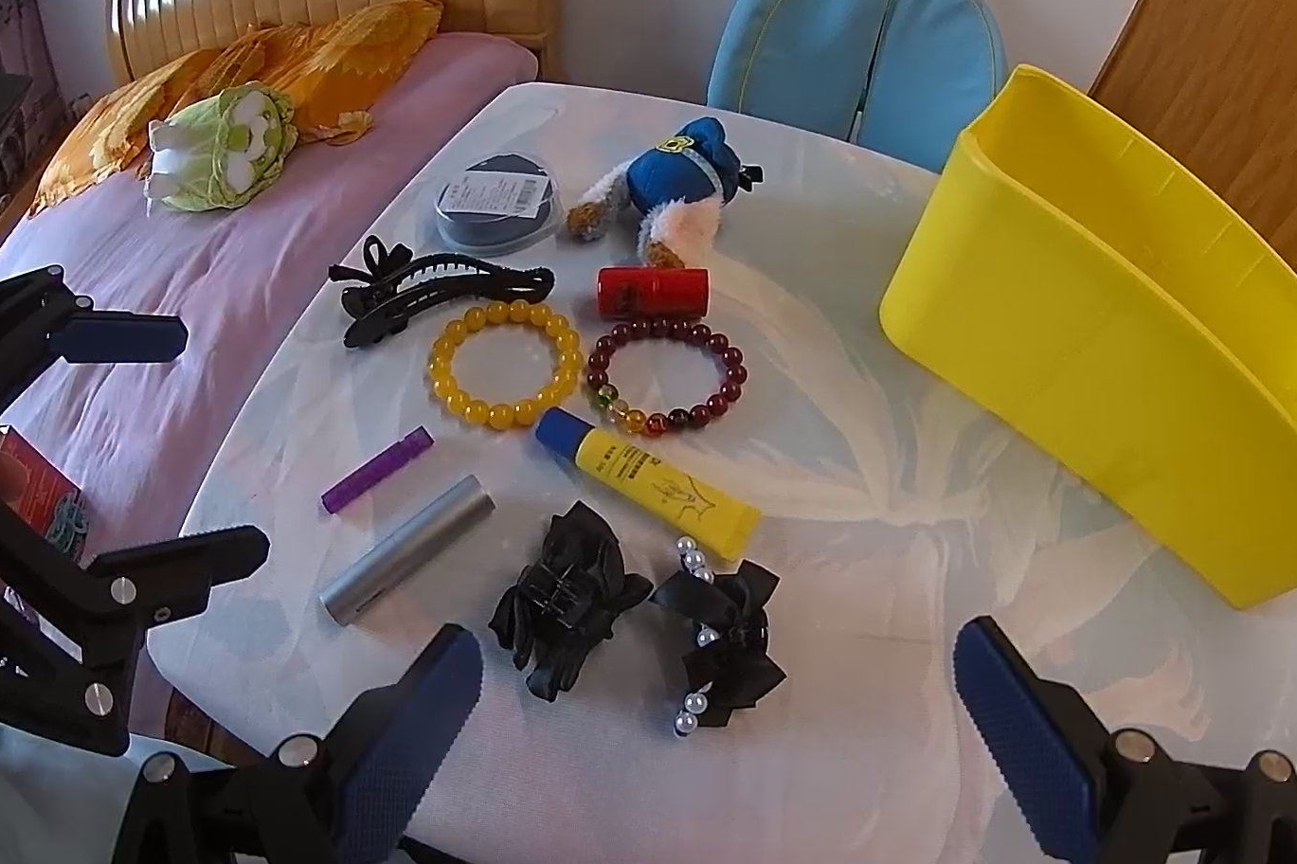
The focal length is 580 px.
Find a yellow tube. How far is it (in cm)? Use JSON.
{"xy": [680, 499], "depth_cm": 22.9}
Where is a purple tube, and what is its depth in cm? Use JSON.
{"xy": [418, 440], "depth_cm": 23.0}
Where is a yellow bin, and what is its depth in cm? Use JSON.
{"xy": [1071, 281], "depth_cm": 20.7}
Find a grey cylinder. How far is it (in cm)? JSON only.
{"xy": [465, 503], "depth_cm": 21.4}
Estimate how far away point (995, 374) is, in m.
0.27
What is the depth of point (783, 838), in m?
0.18
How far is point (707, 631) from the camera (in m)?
0.20
